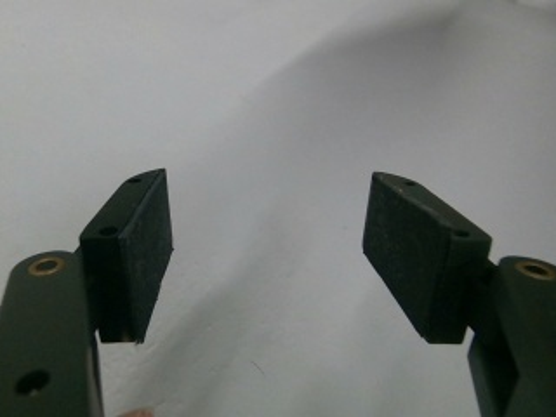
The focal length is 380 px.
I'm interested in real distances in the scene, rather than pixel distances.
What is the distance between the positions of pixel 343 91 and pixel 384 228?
0.137 metres

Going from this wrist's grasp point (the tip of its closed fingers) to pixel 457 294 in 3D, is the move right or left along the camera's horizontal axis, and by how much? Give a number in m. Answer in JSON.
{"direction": "right", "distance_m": 0.042}

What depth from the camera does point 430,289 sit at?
8.4 cm

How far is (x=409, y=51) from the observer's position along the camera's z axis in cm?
25.2

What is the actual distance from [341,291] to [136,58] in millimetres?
175

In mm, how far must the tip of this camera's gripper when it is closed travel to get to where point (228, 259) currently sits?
48

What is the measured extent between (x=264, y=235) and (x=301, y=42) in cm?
14.9

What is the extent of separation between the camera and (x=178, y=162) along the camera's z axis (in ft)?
0.566

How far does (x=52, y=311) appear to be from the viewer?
0.193ft

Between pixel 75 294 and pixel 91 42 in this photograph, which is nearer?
pixel 75 294

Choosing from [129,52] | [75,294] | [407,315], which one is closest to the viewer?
[75,294]

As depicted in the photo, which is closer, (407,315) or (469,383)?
(407,315)

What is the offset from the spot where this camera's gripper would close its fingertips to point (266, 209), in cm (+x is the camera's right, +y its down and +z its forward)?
(0.0, 0.5, 5.5)

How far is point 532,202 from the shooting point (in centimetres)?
18.5

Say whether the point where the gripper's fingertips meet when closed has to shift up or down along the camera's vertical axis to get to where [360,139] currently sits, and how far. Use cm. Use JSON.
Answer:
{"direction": "up", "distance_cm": 3.0}

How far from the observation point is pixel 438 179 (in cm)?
18.6

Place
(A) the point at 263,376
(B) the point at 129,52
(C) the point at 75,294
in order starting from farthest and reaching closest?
(B) the point at 129,52 > (A) the point at 263,376 > (C) the point at 75,294

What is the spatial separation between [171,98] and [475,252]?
0.168m

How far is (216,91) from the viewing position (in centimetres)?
20.6

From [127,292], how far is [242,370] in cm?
6.4

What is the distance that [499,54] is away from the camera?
261 mm

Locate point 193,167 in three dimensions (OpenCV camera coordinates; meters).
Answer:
(-0.039, -0.019, 0.172)

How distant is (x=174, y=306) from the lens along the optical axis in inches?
5.23

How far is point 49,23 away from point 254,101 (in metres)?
0.147

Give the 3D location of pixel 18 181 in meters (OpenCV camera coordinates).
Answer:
(-0.114, -0.012, 0.155)

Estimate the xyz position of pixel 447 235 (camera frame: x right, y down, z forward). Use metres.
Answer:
(0.034, 0.005, 0.079)

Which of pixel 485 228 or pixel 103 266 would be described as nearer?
pixel 103 266
